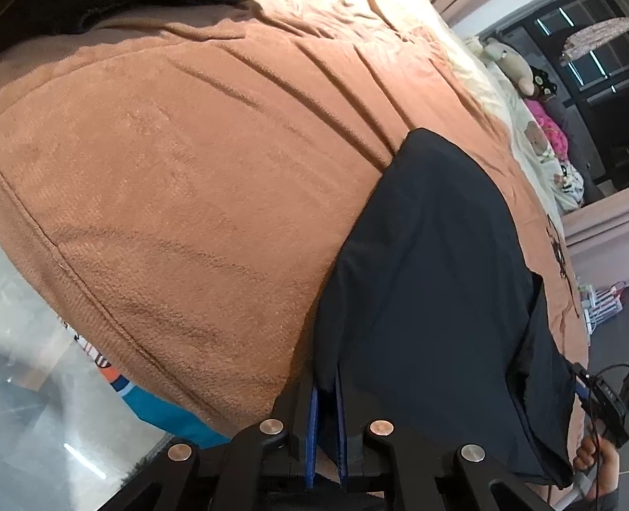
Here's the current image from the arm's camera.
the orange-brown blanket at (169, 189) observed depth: 0.114 metres
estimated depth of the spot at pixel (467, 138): 0.461 metres
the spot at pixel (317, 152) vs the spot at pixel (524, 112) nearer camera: The spot at pixel (317, 152)
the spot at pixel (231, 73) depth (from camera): 0.168 metres
